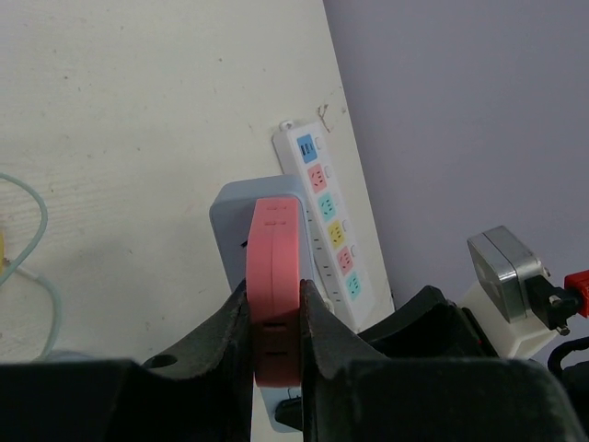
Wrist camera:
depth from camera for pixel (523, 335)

194 millimeters.

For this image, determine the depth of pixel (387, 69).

Roughly 641 millimeters.

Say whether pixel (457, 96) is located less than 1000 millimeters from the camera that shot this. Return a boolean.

True

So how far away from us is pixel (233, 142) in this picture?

It's 414 millimeters away.

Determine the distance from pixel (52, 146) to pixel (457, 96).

It's about 574 millimeters.

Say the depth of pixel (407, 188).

It's 679 millimeters away.

